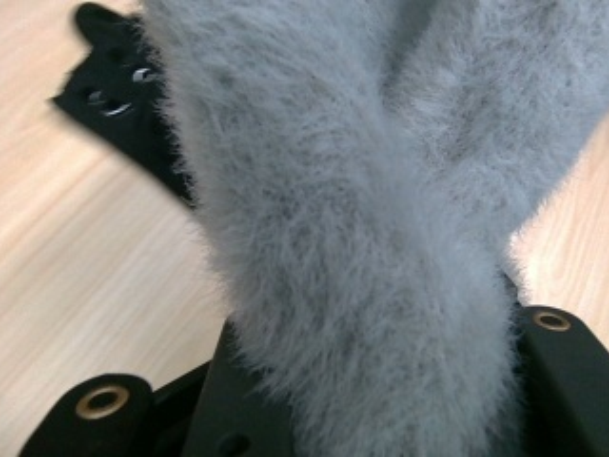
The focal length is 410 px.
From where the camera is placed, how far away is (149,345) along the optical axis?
23.3cm

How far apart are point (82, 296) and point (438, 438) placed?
22.9 centimetres

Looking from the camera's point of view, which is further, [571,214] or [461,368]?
[571,214]

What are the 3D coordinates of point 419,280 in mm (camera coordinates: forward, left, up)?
(63, -18, -8)

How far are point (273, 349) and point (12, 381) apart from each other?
0.22 meters

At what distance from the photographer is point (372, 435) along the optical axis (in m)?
0.06

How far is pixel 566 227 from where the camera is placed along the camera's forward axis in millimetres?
295

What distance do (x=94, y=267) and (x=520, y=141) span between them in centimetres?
23.6

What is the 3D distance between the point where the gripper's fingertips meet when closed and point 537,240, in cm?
23.1

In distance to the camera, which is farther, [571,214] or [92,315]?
[571,214]

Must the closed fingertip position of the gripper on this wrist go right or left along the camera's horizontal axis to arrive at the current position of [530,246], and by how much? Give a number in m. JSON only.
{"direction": "right", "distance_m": 0.144}

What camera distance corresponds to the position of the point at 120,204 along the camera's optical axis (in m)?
0.26

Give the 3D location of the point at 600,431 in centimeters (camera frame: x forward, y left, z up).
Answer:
(4.8, -3.7, -2.5)

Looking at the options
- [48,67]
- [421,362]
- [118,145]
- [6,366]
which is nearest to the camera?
[421,362]

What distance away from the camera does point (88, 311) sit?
0.24 meters

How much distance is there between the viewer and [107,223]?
25.5 centimetres

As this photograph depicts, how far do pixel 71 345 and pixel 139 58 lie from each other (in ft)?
0.60

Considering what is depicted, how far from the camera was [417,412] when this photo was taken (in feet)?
0.20

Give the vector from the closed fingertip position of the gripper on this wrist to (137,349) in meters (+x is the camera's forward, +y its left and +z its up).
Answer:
(0.120, 0.110, -0.058)

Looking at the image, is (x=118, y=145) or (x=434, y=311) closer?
(x=434, y=311)

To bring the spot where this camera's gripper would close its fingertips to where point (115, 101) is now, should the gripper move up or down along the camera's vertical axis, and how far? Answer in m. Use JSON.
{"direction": "up", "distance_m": 0.087}

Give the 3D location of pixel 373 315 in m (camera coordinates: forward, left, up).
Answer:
(0.062, -0.011, -0.013)

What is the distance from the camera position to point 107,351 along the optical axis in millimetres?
230

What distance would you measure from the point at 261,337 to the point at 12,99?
292mm

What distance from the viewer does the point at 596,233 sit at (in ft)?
0.97

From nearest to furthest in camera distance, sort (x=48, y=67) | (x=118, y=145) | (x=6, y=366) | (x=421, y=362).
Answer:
(x=421, y=362) < (x=6, y=366) < (x=118, y=145) < (x=48, y=67)

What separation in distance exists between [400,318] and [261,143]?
35 mm
